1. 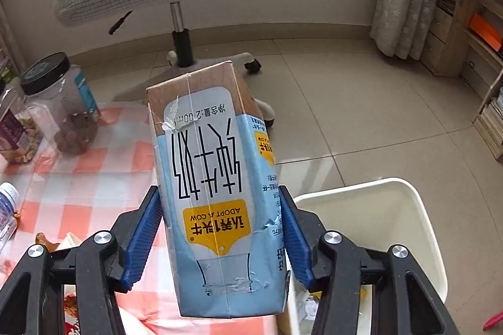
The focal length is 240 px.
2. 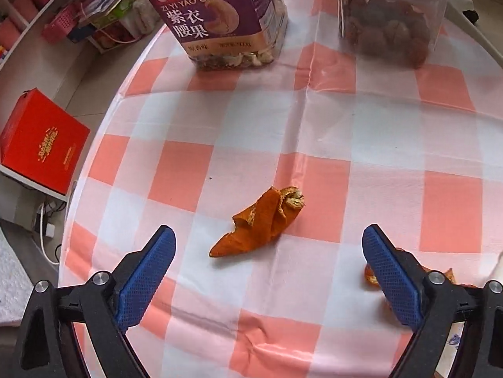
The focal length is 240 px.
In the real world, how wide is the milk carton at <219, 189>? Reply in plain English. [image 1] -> roughly 5.1 centimeters
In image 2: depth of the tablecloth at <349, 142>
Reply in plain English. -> Roughly 16.7 centimeters.
